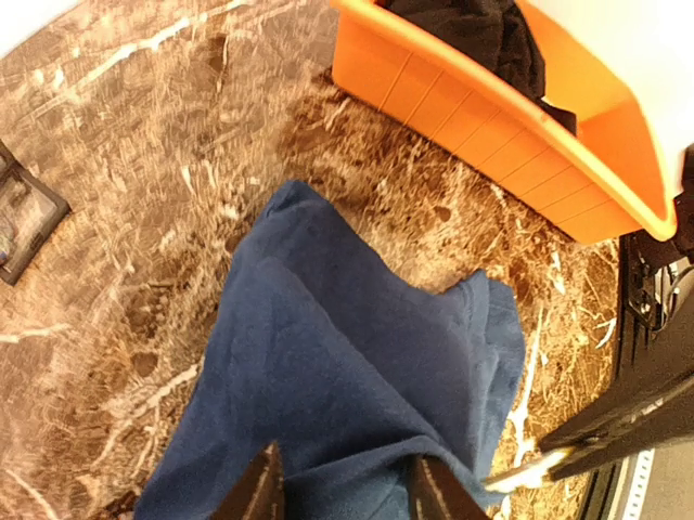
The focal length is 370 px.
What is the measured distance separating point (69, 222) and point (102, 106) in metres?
0.11

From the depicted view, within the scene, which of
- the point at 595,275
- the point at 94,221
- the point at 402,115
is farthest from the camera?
the point at 595,275

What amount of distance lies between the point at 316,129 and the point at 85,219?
0.629ft

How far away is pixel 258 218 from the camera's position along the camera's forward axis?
0.762 ft

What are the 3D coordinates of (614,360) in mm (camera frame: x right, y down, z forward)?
(287, 102, 303)

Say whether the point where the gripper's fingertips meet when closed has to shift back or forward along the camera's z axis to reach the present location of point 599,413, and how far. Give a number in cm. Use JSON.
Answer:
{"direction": "back", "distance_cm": 2.6}

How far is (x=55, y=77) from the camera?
0.24 m

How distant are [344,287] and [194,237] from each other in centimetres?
10.7

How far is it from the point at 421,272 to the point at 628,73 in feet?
1.54

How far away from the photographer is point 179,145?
253 mm

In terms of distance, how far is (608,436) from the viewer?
0.06 meters

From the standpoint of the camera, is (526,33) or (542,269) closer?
(542,269)

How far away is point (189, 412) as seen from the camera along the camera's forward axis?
0.586ft

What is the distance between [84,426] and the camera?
16.9 centimetres

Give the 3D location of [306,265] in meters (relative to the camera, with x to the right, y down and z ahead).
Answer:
(-0.017, 0.002, 0.200)

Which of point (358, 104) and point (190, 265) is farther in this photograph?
point (358, 104)

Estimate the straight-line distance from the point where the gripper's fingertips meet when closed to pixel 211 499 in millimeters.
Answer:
112

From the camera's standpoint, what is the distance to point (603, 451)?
6.3 centimetres

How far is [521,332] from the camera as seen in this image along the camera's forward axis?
0.26 metres

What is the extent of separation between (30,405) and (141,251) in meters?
0.12

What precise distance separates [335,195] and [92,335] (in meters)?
0.19

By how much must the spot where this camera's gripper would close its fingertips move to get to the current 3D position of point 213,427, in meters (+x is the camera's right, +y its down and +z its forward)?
(-0.063, 0.027, 0.070)

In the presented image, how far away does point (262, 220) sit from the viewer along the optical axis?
0.23m

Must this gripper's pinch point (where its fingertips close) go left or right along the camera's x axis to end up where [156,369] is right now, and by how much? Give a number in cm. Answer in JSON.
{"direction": "left", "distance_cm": 10.9}

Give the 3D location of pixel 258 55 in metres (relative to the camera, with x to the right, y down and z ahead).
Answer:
(-0.075, -0.195, 0.310)

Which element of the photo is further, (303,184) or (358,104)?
(358,104)

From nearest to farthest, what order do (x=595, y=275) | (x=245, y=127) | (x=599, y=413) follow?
1. (x=599, y=413)
2. (x=245, y=127)
3. (x=595, y=275)
